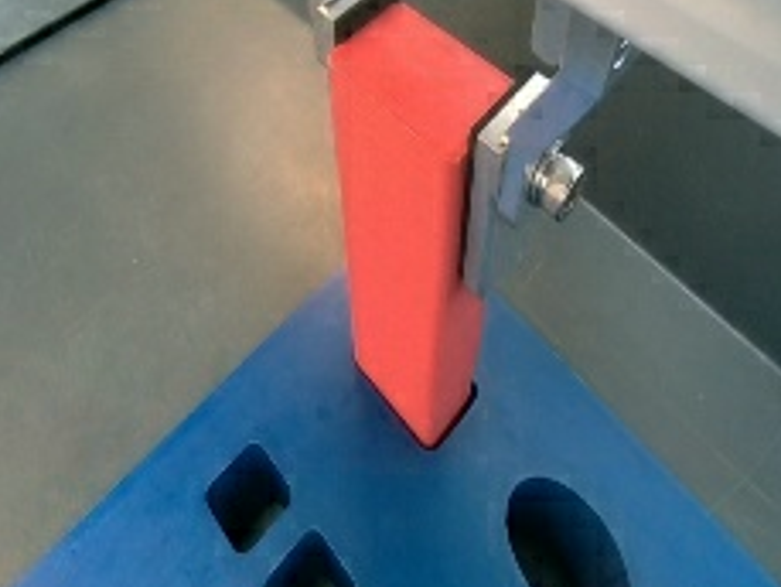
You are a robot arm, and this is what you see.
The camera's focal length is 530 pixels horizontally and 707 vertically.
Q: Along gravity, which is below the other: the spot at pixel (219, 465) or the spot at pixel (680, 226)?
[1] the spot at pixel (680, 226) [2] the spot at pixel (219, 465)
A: [1] the spot at pixel (680, 226)
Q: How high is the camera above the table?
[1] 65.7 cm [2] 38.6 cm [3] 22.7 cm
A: [3] 22.7 cm
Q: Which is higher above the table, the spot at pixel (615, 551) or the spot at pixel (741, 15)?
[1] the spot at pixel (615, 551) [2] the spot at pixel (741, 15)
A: [2] the spot at pixel (741, 15)
